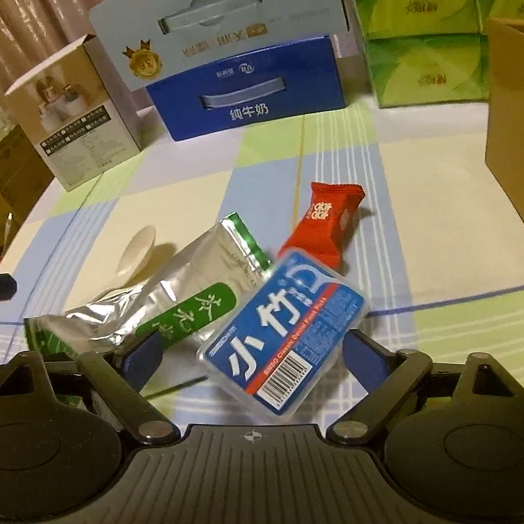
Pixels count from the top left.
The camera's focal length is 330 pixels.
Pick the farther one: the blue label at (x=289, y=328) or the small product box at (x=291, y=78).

the small product box

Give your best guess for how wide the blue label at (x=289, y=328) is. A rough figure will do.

around 5cm

